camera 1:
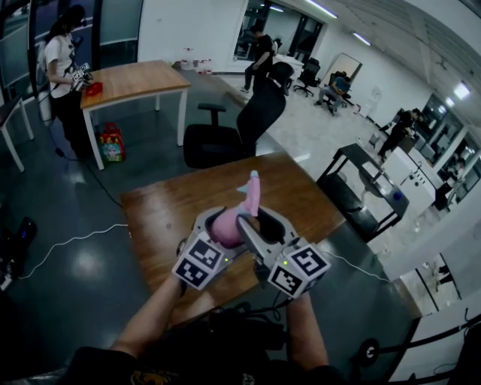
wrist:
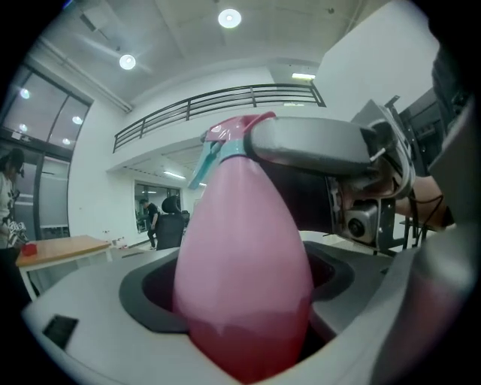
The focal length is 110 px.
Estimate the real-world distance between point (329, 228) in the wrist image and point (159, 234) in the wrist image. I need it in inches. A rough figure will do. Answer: 57
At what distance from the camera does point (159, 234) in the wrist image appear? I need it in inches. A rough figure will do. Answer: 42
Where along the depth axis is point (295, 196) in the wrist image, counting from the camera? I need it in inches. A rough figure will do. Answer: 4
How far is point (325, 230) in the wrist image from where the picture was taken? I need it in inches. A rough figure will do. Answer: 4
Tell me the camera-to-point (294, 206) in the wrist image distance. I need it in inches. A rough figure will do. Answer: 4
